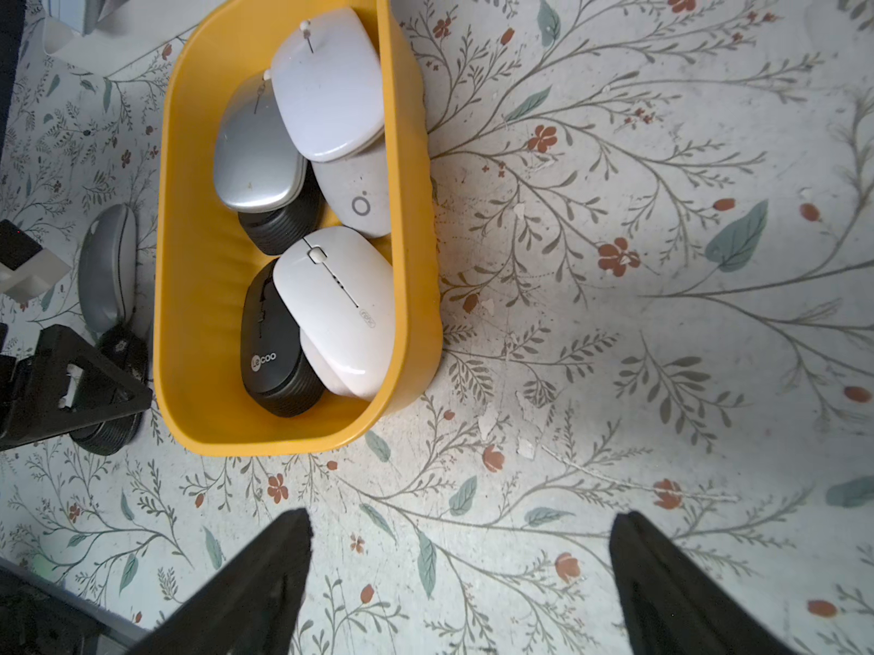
> What is the projected distance from the fingertips to the white mouse located at column 332, row 276 along the approach direction?
(A) 5.6 cm
(B) 25.0 cm
(C) 11.8 cm
(D) 53.0 cm
(C) 11.8 cm
> Give me the fingertip distance to the black mouse located at column 281, row 383.
(A) 131.4 cm
(B) 32.3 cm
(C) 16.0 cm
(D) 65.1 cm
(C) 16.0 cm
> What translation, sideways and vertical only, points the jaws at the white mouse located at column 332, row 276?
(A) right 7.0 cm, then down 2.2 cm
(B) left 7.0 cm, then up 2.2 cm
(C) right 7.0 cm, then up 2.2 cm
(D) left 7.0 cm, then down 2.2 cm
(B) left 7.0 cm, then up 2.2 cm
